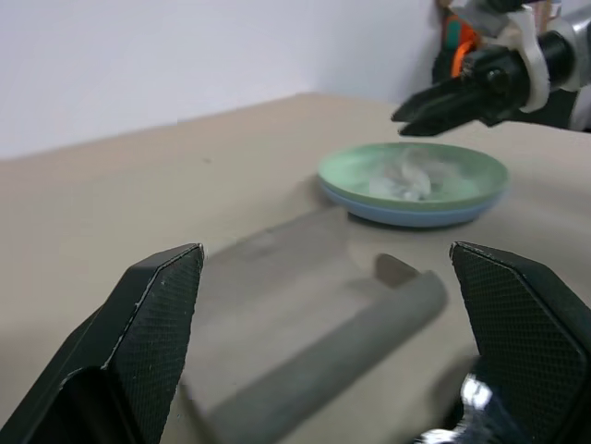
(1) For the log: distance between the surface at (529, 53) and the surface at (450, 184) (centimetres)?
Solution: Approximately 14.2 cm.
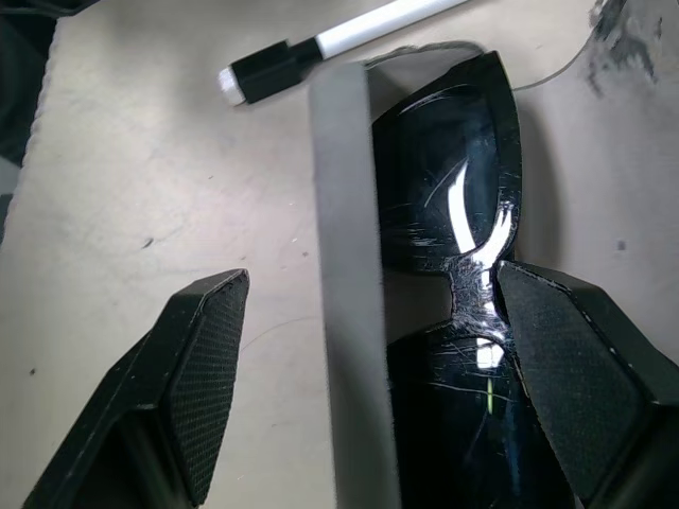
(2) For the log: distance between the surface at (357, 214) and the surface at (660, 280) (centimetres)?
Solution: Approximately 9.0 cm.
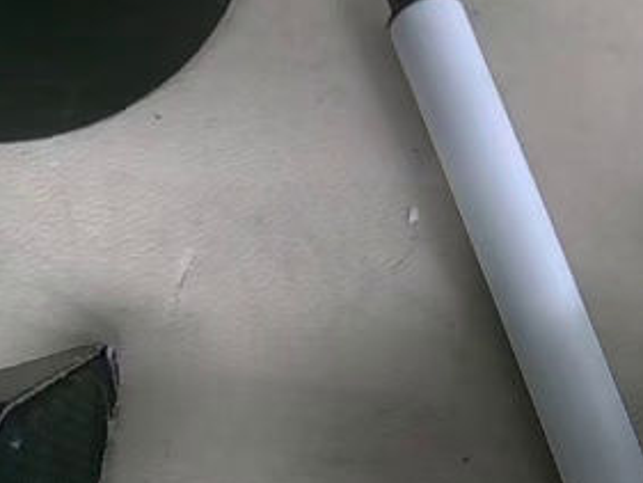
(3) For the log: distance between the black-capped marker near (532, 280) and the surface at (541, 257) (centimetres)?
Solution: Approximately 0.3 cm.
